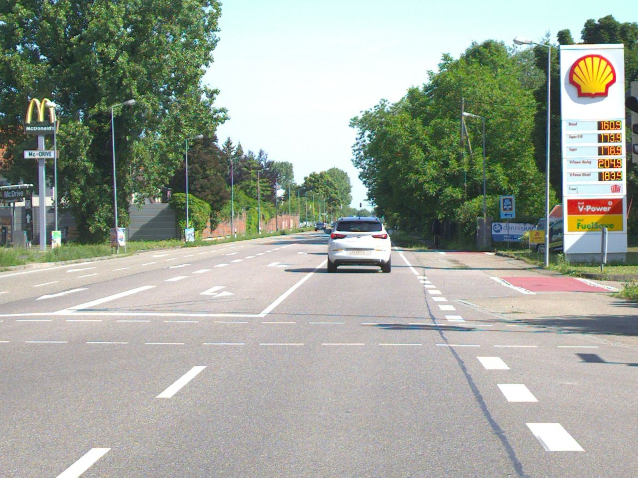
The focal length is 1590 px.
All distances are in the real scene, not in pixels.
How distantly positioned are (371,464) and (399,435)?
1336 mm

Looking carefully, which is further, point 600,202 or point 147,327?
point 600,202

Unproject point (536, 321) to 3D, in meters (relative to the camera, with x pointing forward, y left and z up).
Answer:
(24.24, -3.32, -1.26)

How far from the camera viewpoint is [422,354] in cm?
1786

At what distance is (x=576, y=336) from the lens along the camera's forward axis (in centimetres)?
2113

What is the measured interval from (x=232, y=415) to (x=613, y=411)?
3.06 m

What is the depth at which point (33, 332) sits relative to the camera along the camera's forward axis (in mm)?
20768

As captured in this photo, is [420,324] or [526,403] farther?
[420,324]

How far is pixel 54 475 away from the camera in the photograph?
9.51 meters

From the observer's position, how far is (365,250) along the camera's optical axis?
44.7 m

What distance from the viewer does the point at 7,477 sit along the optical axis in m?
9.44

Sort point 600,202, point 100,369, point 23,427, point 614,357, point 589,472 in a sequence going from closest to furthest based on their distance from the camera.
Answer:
point 589,472 < point 23,427 < point 100,369 < point 614,357 < point 600,202

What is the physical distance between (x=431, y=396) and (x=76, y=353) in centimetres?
556

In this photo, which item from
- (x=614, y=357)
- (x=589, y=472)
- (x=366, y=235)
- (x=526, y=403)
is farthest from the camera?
(x=366, y=235)

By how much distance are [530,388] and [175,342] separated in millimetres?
6207

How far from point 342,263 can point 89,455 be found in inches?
1376

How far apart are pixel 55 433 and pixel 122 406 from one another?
160cm

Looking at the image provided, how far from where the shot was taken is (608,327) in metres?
22.9

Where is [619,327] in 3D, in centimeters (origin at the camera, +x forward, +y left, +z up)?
(2291, -434, -127)

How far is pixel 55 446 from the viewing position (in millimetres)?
10721

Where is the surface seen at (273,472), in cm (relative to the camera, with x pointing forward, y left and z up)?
(961, 28, -140)

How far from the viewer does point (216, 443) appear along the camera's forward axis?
1092 cm

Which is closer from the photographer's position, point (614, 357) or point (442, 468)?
point (442, 468)
